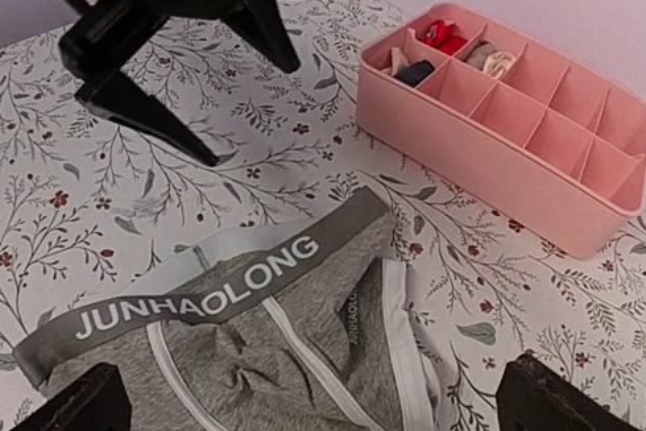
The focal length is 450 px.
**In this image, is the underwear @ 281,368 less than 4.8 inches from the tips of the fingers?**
No

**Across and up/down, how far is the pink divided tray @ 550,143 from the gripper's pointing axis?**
10.2 inches to the right; 3.2 inches down

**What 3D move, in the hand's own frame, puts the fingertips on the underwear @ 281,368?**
0.7 inches to the left; 5.5 inches down; 4.6 inches forward

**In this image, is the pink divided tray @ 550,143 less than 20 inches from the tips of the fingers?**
Yes

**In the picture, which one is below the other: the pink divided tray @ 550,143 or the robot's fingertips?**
The robot's fingertips

